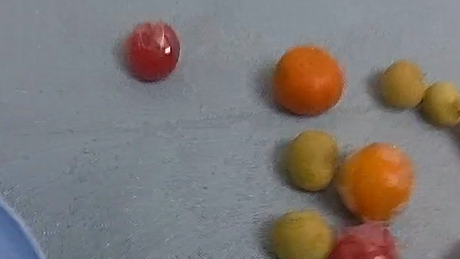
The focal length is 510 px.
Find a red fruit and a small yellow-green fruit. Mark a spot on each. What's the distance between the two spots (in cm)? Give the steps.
Red fruit: pixel (152, 48), depth: about 26.3 cm
Small yellow-green fruit: pixel (302, 237), depth: about 22.4 cm
Difference across the image: about 12.3 cm
Depth difference = 26.3 - 22.4 = 3.9 cm
Total distance = sqrt(difference across the image^2 + depth difference^2) = sqrt(12.3^2 + 3.9^2) = 12.9 cm
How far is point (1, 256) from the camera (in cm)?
20.4
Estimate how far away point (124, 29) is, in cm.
29.3
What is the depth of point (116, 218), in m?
0.236
